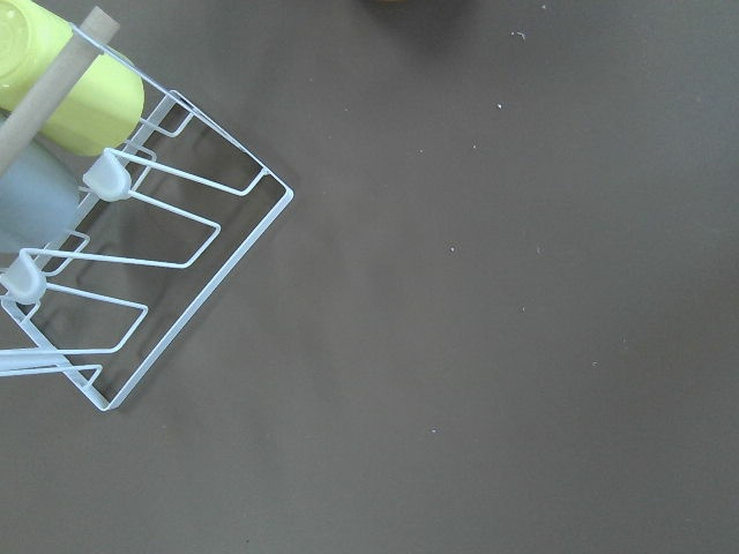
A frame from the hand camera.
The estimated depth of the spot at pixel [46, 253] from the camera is twenty-nine centimetres.
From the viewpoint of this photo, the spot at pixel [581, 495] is thirty-seven centimetres away.
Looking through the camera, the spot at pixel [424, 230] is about forty centimetres away.
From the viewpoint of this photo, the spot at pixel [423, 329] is thirty-nine centimetres away.
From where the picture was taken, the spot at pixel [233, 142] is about forty-one centimetres away.
